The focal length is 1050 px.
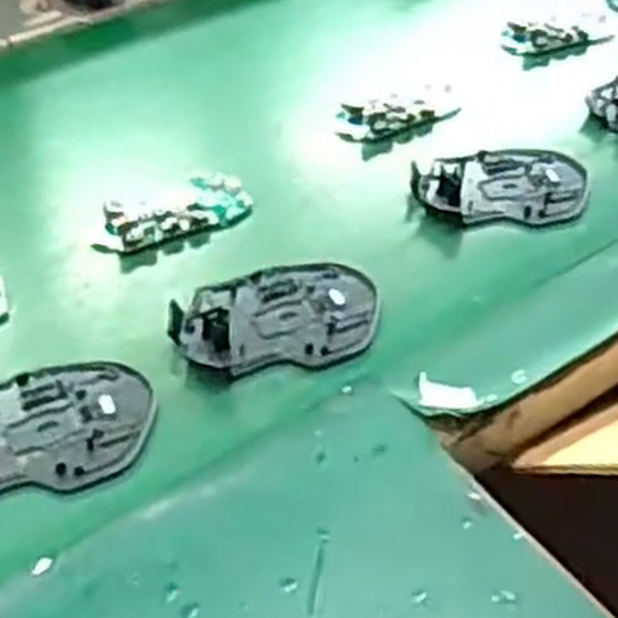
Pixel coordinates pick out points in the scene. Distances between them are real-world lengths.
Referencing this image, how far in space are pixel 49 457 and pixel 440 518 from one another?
185 mm

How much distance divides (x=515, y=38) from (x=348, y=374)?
0.379m

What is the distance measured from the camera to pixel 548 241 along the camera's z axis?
63.6 cm

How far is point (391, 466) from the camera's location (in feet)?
1.653

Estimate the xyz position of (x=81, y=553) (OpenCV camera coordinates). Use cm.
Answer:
(-9.9, 10.5, 46.6)

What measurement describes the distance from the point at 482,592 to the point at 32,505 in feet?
0.673

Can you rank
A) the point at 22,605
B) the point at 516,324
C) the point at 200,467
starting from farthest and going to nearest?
the point at 516,324
the point at 200,467
the point at 22,605

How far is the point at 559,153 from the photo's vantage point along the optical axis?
70.8 cm

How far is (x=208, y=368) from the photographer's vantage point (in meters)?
0.550

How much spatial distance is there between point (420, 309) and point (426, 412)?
8.2 centimetres

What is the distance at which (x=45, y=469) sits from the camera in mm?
502

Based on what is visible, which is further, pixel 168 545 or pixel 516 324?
pixel 516 324

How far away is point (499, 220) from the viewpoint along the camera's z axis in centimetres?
64.5

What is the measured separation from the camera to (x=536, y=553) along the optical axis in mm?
478

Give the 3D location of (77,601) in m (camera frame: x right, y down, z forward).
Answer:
(-0.097, 0.121, 0.448)

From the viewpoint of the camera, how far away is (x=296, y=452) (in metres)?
0.508

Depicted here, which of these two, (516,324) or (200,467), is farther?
(516,324)

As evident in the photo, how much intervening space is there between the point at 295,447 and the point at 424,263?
0.535 feet

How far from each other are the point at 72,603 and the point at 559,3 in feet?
2.071

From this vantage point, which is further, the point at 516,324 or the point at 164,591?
the point at 516,324

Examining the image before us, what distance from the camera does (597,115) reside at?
73.7cm

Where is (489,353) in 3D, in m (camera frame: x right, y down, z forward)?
(0.096, 0.023, 0.565)

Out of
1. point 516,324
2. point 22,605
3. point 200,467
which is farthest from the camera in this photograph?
point 516,324
